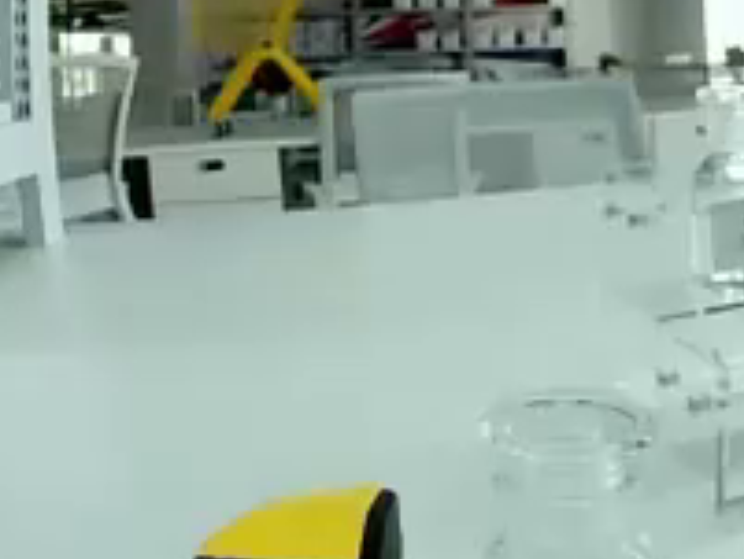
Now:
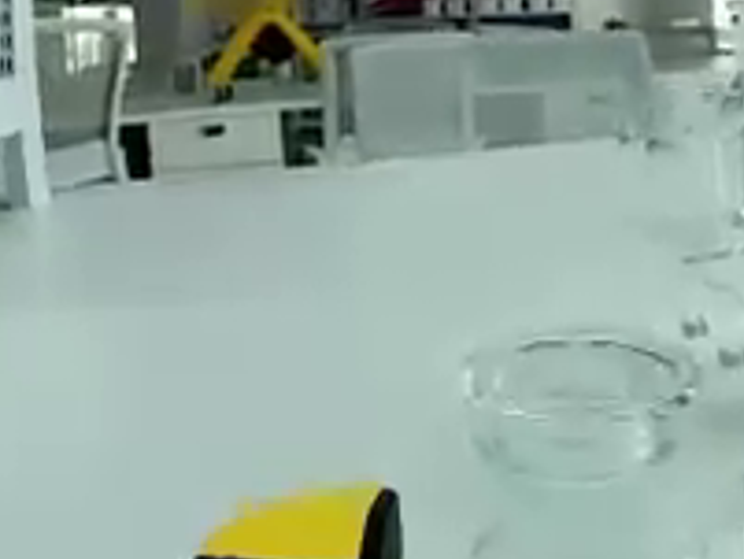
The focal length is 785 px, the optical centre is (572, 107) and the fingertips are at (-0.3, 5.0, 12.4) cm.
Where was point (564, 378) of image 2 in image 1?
[553, 428]
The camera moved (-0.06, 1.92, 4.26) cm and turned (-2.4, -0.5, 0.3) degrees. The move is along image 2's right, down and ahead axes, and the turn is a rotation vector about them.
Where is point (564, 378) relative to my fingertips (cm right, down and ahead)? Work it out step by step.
Match in image 1: (553, 428)
Lens distortion: too large to triangulate
Depth ≈ 11.8 cm
Right of the camera = (x - centre x) · depth / focal length = (564 - 572) · 11.8 / 785 = -0.1 cm
Down from the camera = (y - centre y) · depth / focal length = (378 - 107) · 11.8 / 785 = 4.1 cm
From the fingertips = (right, down, depth) - fingertips = (-0.1, 4.1, 11.8) - (-0.3, 5.0, 12.4) = (0.2, -0.9, -0.6) cm
Between the fingers? yes
